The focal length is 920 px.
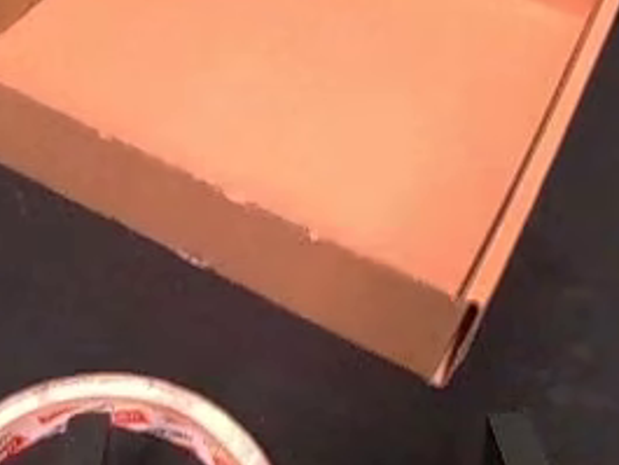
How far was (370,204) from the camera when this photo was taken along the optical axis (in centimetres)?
29.9

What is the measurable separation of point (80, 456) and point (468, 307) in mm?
110

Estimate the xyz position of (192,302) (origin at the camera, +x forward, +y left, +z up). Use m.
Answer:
(0.268, 0.034, -0.020)

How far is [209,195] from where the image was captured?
24.9 centimetres

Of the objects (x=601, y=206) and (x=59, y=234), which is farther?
(x=601, y=206)

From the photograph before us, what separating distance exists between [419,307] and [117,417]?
0.272 ft

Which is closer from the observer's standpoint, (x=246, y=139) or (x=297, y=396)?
(x=297, y=396)

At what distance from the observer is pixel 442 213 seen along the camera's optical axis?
301mm

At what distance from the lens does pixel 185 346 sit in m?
0.258

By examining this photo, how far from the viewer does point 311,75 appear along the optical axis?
13.16 inches

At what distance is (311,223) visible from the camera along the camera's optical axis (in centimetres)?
29.1

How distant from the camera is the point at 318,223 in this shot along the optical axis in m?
0.291

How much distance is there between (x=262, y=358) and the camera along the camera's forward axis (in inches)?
10.22

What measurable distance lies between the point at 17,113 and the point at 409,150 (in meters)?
0.131

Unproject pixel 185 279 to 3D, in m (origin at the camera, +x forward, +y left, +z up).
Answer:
(0.273, 0.037, -0.014)

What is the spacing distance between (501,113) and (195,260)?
0.428 feet

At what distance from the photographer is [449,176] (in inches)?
12.28

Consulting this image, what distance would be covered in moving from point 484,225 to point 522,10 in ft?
0.402

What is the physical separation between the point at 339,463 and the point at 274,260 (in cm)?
5.6

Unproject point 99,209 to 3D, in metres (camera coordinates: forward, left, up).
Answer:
(0.280, 0.065, 0.007)

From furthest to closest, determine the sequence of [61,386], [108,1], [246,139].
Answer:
[108,1] → [246,139] → [61,386]

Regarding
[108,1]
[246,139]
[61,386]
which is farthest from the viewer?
[108,1]

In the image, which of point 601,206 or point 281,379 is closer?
point 281,379
